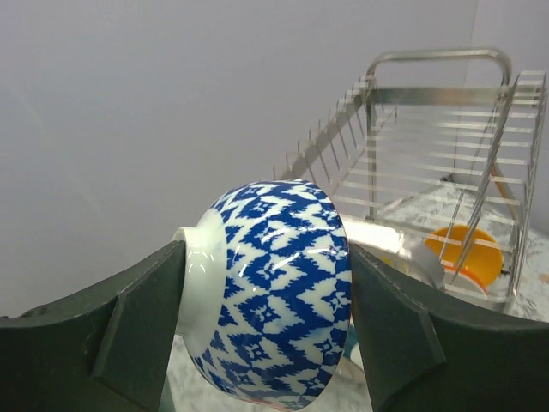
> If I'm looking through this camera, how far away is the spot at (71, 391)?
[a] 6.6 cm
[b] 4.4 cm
[a] 6.6 cm
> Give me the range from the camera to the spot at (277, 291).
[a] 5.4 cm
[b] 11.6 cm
[b] 11.6 cm
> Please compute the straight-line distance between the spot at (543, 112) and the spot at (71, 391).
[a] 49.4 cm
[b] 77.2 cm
[a] 49.4 cm
